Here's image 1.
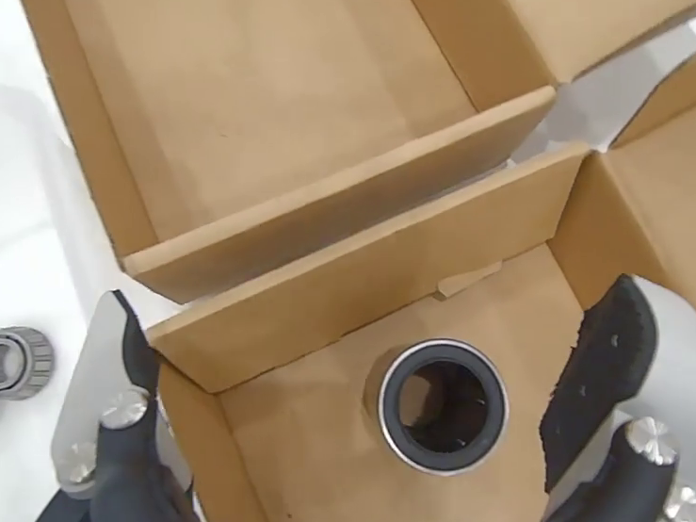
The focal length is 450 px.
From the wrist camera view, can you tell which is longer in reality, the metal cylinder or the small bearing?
metal cylinder

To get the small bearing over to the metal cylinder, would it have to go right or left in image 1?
right

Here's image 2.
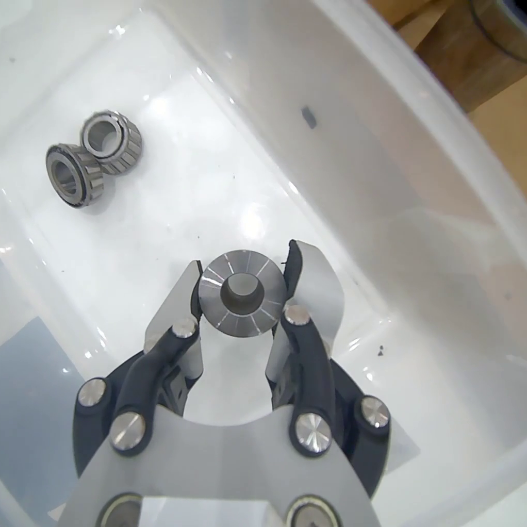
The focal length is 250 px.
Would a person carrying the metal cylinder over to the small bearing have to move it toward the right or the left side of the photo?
left

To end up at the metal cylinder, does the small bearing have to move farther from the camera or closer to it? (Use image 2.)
closer

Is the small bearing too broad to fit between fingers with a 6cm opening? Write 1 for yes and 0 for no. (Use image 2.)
0

